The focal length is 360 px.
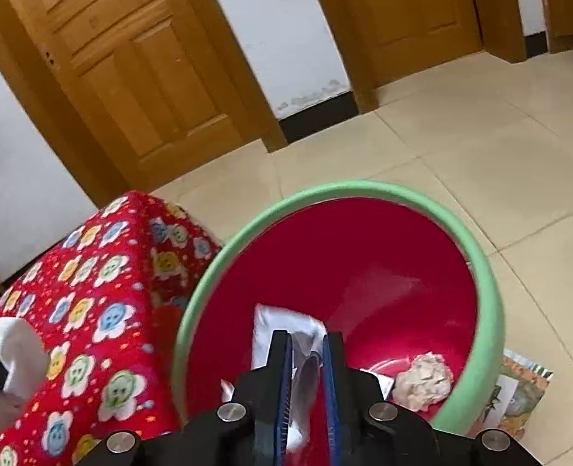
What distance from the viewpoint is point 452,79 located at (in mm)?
1486

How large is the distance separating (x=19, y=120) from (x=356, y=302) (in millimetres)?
1701

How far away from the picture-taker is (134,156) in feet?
5.638

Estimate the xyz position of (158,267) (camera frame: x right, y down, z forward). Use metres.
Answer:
(-0.142, 0.038, 0.382)

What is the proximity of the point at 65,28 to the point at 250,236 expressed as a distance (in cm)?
167.6

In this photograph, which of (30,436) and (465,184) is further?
(465,184)

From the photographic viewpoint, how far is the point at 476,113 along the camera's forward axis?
122.6 cm

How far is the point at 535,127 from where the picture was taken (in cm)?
103.6

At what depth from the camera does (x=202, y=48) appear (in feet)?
4.726

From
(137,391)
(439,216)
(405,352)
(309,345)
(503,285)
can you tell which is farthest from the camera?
(503,285)

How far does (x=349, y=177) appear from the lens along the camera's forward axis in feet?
4.065

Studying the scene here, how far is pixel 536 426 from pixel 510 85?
55.73 inches

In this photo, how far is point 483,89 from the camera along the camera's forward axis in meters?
1.334

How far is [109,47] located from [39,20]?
1.407 feet

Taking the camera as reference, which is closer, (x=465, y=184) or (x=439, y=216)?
(x=439, y=216)

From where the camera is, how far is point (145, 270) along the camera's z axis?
1.016ft

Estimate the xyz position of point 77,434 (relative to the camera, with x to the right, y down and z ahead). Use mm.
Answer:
(-140, 130, 181)
